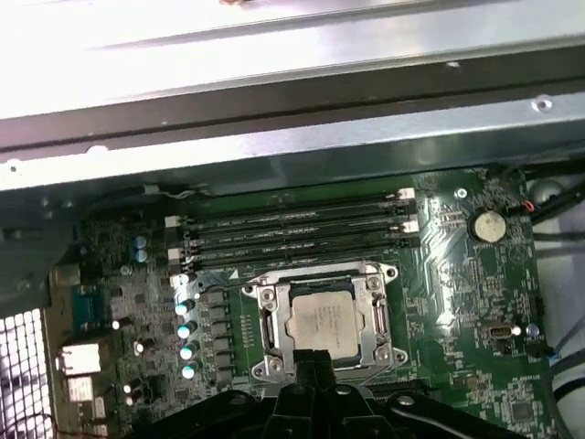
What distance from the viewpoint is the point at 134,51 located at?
0.270 meters

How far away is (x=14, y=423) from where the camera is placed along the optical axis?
0.182 m

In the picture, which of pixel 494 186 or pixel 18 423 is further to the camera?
pixel 494 186

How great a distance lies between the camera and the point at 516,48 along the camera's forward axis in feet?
0.866

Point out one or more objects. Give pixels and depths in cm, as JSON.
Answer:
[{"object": "cpu", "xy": [322, 320], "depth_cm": 23.2}]

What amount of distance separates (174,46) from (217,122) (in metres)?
0.218

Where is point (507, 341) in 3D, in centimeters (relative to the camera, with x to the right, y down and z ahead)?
(14.2, 7.7, 23.4)

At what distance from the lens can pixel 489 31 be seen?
0.264 meters

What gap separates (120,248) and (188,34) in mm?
165

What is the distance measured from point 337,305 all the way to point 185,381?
115mm

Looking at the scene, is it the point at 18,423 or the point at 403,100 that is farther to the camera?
the point at 18,423

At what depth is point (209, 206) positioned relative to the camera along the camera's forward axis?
0.242 m

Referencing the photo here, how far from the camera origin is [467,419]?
9.8cm

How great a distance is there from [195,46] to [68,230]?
0.529 feet

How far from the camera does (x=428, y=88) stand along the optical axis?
0.090 metres

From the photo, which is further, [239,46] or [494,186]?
[239,46]

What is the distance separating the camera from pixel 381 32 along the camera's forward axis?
265 mm

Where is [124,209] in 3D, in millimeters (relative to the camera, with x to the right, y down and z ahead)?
(-112, -9, 243)
